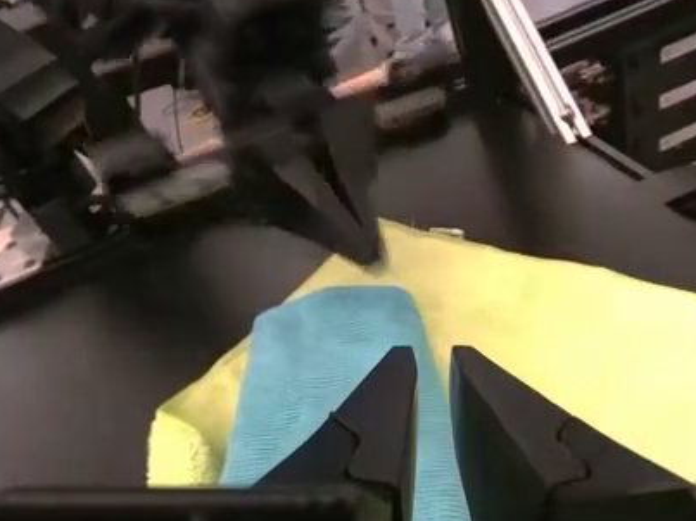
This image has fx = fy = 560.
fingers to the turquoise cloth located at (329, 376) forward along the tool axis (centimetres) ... 10.8
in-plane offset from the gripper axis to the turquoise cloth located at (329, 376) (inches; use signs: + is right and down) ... -1.3, 2.5
